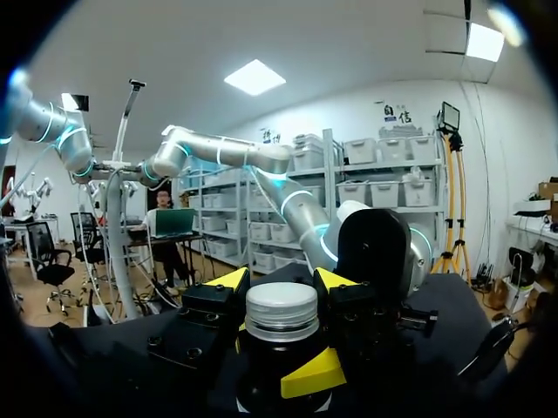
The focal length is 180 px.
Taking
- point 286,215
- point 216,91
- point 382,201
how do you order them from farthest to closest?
point 216,91 → point 382,201 → point 286,215

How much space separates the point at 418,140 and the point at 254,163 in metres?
1.572

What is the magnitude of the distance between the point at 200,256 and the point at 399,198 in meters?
3.353

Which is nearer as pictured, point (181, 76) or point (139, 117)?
point (181, 76)

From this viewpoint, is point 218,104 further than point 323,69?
Yes

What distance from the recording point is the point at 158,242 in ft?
3.650

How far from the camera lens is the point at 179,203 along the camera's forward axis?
3.770 metres

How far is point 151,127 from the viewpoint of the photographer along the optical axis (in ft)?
9.784

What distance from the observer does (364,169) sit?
1639 mm

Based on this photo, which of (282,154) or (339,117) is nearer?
(282,154)

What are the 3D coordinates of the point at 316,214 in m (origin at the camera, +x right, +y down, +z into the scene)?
(0.076, 0.022, 0.407)

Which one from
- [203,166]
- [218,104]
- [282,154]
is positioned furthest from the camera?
[203,166]

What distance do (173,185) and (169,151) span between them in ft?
13.458

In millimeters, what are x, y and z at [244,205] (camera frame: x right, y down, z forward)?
(-562, 2, 2649)

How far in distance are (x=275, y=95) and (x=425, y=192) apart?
235.2 cm

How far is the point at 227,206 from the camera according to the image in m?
2.864

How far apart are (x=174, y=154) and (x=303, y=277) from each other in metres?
0.631

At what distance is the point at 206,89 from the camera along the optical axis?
2.124 meters

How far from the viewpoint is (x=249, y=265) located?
244.3 cm

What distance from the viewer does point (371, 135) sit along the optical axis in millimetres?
1991

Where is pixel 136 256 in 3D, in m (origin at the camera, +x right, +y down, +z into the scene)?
(-2.530, 0.891, 2.335)

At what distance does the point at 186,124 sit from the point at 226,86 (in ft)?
5.070

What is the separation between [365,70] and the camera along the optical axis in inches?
64.24
